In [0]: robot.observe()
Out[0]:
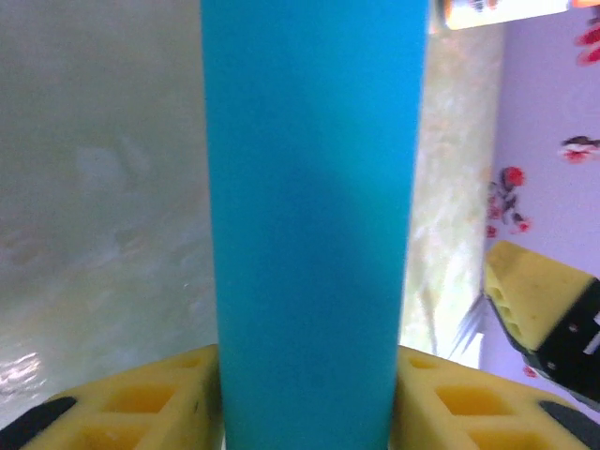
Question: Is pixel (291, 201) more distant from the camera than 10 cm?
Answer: No.

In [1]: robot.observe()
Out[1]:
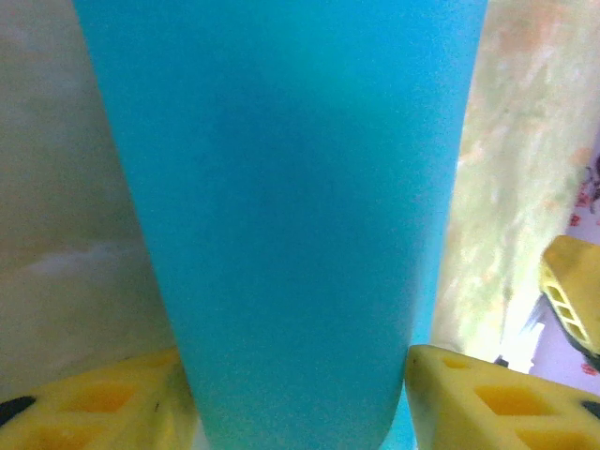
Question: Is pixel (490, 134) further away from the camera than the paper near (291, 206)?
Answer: Yes.

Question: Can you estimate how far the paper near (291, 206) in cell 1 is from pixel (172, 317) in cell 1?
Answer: 3.6 cm.

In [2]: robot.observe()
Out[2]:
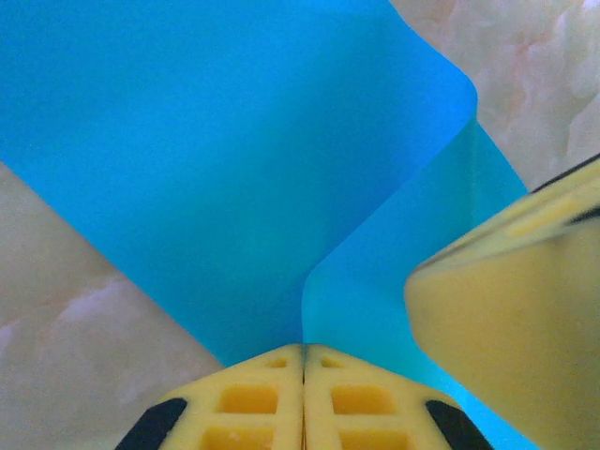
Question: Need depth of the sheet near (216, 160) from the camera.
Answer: 8.9 cm.

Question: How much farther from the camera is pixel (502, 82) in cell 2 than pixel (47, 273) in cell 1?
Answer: 3.9 cm.

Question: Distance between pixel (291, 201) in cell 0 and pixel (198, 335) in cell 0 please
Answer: 11.3 cm.

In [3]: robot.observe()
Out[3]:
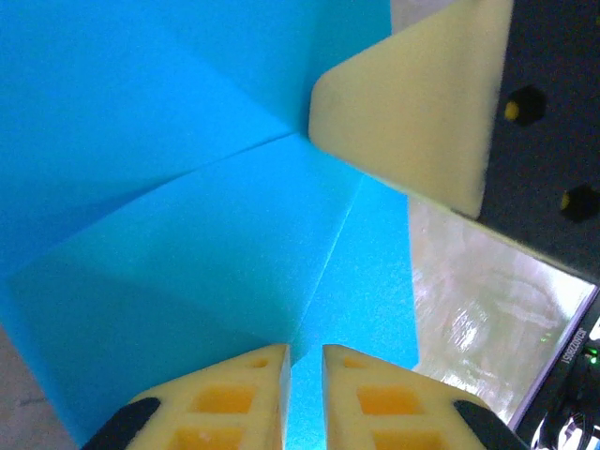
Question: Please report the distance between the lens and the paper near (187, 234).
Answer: 7.1 cm.

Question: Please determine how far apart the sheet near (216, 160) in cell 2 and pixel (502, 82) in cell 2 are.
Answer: 9.1 cm.

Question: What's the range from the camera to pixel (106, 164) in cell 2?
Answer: 8.2 cm.

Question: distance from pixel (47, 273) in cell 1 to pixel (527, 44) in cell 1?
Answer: 25.6 cm.

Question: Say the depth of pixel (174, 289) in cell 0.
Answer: 14.4 cm.

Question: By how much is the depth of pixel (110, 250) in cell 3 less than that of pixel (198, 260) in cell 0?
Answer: 8.8 cm.

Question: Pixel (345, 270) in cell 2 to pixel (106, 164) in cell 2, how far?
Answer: 6.3 cm.

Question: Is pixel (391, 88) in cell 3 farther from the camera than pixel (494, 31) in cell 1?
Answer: No.

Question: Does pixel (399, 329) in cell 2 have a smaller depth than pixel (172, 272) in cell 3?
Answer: No.

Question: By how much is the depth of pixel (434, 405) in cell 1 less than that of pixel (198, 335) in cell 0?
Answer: 8.1 cm.

